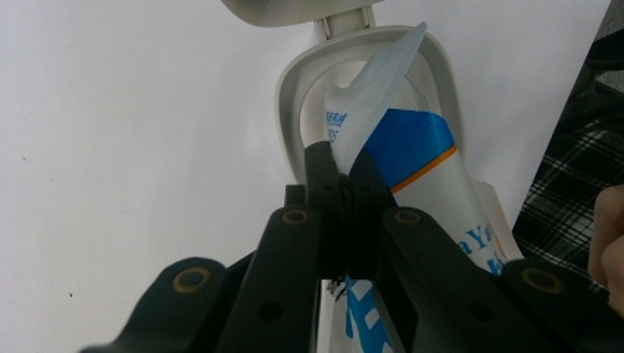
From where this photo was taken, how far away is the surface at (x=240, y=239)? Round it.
Around 0.25 meters.

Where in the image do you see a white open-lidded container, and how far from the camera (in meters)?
(x=295, y=88), 0.12 meters

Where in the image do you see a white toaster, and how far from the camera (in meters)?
I don't see the white toaster anywhere in the frame.

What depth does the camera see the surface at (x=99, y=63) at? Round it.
Roughly 0.22 meters.

